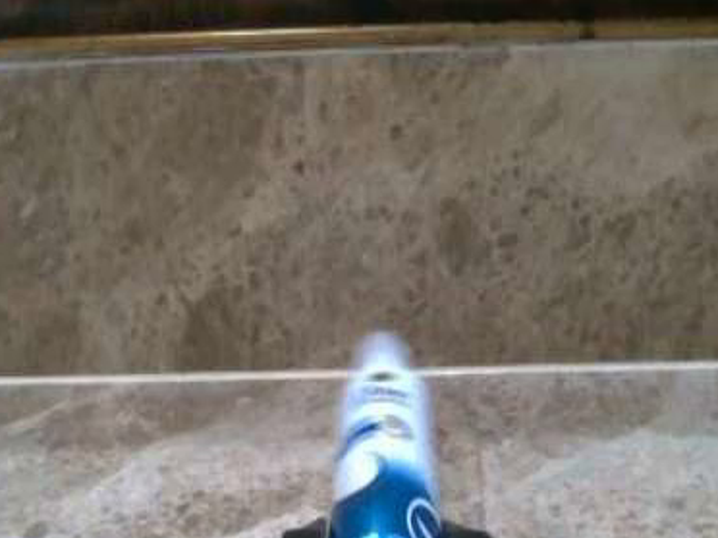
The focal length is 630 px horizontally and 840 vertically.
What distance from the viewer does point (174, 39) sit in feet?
0.940

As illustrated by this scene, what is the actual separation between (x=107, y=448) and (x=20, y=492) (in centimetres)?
3.8

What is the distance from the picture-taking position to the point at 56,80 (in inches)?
11.42

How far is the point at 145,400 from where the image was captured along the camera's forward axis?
1.017ft

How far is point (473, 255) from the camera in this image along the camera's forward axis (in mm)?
304

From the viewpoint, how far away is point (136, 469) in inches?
10.72

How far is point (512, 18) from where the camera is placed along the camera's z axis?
28.4 cm

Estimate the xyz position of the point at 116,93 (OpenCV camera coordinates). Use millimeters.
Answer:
(-110, -59, 291)

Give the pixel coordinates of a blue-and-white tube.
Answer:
[381, 490]

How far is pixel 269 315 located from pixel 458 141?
111 millimetres

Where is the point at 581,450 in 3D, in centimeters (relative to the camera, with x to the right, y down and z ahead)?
(9.8, 6.0, 27.3)

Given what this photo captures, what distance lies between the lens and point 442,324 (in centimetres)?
31.3

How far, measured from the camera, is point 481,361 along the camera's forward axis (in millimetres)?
318

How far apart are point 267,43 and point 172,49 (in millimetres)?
43

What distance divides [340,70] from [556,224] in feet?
0.375
